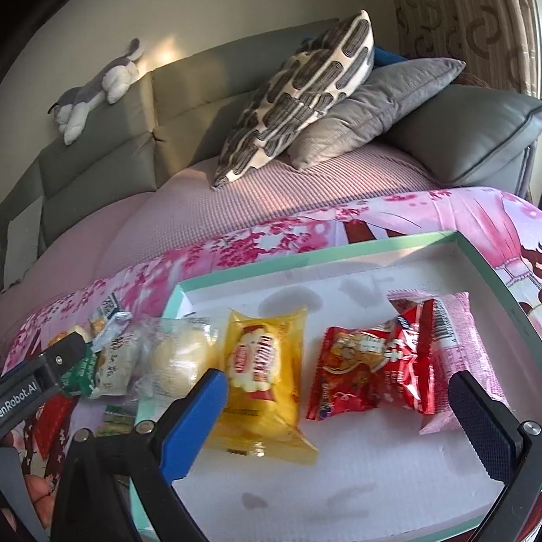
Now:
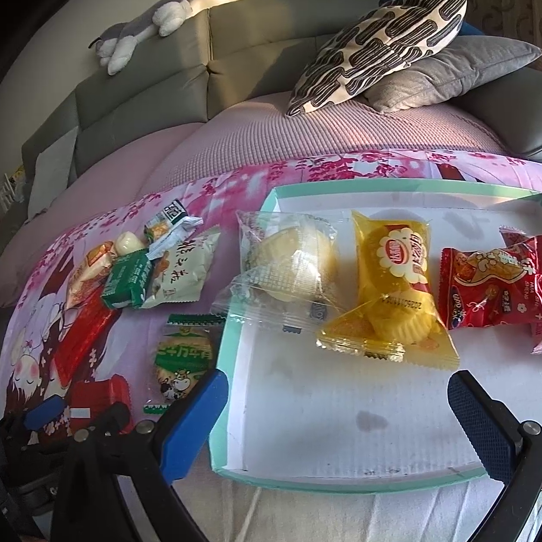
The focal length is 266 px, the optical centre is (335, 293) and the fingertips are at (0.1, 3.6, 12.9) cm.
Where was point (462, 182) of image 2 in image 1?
[359, 243]
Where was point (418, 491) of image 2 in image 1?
out of view
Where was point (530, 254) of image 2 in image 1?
[403, 332]
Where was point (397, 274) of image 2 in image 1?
[236, 385]
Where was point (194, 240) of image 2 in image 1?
[122, 337]
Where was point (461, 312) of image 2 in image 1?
[328, 403]
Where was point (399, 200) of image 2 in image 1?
[293, 277]
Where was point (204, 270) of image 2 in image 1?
[129, 366]
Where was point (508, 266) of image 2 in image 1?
[367, 354]
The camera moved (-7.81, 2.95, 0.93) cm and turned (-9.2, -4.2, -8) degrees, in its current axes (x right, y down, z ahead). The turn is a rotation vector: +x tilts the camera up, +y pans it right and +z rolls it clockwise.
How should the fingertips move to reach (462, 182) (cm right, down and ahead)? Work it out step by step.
Match in image 1: (359, 243)
Lens distortion: too large to triangulate
Depth by eye ≈ 22.0 cm
Right of the camera ≈ 12.3 cm
Down from the camera ≈ -10.8 cm
Offset = (right, down, depth) - fingertips = (12.3, -10.8, 22.0) - (0.1, 3.6, 12.9) = (12.2, -14.4, 9.1) cm
Between the fingers? no
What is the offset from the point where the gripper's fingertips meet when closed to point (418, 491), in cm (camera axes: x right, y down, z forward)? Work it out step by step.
Match in image 1: out of view, so can't triangulate
Depth by eye ≈ 11.0 cm
Right of the camera ≈ 4.5 cm
Down from the camera ≈ 10.8 cm
Offset = (right, down, depth) - fingertips = (4.5, 10.8, 11.0) - (0.1, 3.6, 12.9) = (4.4, 7.2, -1.9) cm
Between the fingers? no
